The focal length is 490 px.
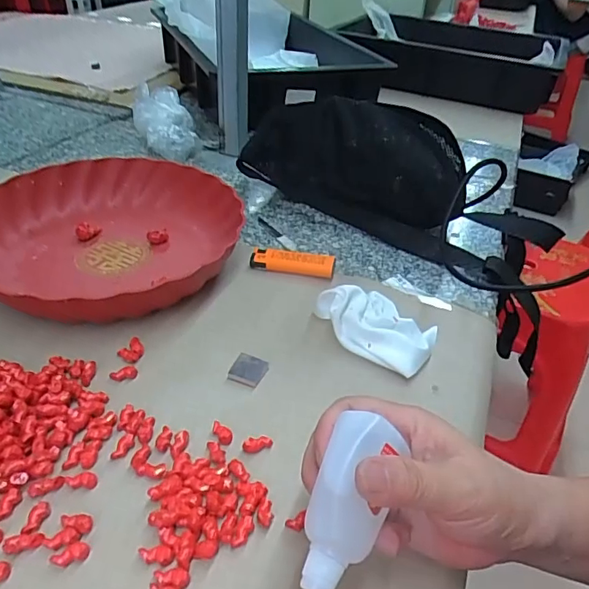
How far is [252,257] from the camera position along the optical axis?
47.4 centimetres

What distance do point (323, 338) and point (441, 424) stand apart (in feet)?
0.52

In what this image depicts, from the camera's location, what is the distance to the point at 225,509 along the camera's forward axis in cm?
27.6

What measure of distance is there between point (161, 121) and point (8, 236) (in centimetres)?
28.0

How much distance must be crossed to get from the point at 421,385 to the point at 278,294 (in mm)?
154

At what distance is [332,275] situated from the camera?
460mm

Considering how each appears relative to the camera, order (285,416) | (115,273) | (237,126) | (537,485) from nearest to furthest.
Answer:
(537,485) < (285,416) < (115,273) < (237,126)

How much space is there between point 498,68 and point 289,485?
901mm

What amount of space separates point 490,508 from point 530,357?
0.34 m

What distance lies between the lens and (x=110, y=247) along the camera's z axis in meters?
0.48

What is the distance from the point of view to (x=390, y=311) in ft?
1.37

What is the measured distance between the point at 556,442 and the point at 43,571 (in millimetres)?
996

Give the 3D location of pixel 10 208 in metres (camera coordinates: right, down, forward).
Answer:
(-0.283, -0.086, 0.485)

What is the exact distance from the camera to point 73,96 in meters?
0.84

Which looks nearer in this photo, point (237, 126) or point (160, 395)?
point (160, 395)

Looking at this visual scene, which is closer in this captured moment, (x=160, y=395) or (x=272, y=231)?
(x=160, y=395)

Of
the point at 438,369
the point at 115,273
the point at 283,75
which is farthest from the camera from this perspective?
the point at 283,75

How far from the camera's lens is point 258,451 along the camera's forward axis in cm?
30.9

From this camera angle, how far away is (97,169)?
0.54m

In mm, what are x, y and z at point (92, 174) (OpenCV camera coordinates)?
(-224, -133, 541)

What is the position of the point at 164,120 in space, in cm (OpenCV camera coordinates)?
(-17.9, -23.9, 66.9)

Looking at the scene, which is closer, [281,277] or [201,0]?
[281,277]

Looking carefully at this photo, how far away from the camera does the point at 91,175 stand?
540 mm
